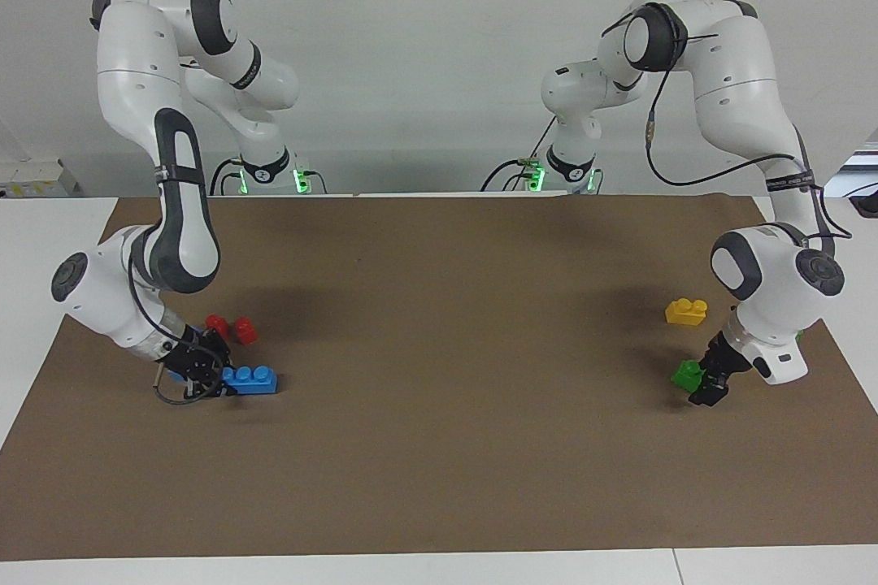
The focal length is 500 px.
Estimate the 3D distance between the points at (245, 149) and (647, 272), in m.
0.994
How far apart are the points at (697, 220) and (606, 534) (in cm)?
78.7
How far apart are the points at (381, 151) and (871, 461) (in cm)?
163.0
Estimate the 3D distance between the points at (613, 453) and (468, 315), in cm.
37.5
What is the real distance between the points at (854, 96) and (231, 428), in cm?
231.9
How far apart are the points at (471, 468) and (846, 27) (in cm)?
185.7
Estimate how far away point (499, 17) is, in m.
1.507
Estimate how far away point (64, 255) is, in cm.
110.8
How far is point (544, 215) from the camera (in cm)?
121.9
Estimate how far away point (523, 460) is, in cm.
87.3
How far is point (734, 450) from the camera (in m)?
0.887
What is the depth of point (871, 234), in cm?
121.7
